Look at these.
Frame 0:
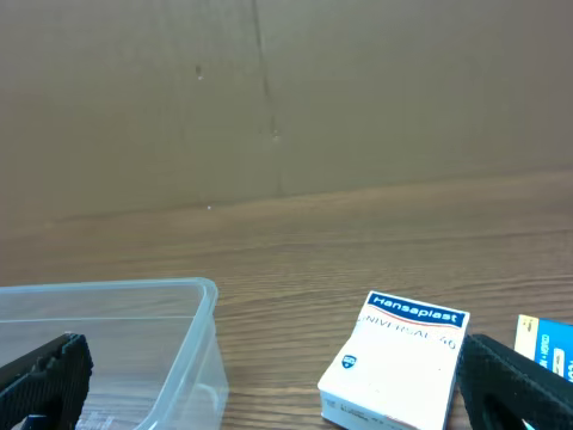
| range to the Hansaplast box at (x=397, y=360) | 268 millimeters |
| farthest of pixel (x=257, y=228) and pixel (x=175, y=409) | pixel (x=257, y=228) |
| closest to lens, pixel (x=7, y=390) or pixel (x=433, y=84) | pixel (x=7, y=390) |
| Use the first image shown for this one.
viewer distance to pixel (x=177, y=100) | 599 millimeters |
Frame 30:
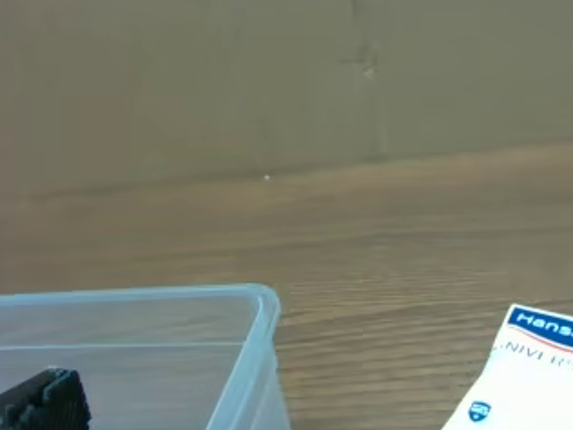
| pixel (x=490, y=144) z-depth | 600 millimeters |
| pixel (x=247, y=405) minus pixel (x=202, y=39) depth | -385 millimeters |
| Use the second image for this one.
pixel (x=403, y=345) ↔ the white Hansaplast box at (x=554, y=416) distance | 130 millimeters |
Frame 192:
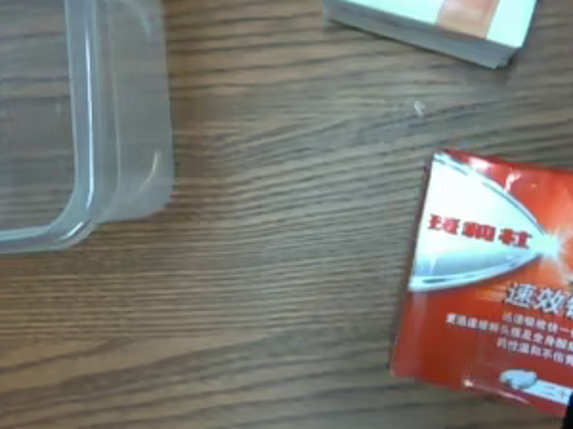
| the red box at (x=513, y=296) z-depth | 231 millimeters |
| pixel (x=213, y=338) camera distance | 283 millimeters |
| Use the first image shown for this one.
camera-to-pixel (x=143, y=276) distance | 493 millimeters |
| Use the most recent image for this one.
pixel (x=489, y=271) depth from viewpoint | 232 millimeters |
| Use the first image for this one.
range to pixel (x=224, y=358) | 345 millimeters |
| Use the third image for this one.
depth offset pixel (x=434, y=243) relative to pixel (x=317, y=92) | -39 millimeters |
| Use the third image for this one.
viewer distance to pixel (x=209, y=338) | 283 millimeters |
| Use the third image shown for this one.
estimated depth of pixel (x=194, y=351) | 284 millimeters |
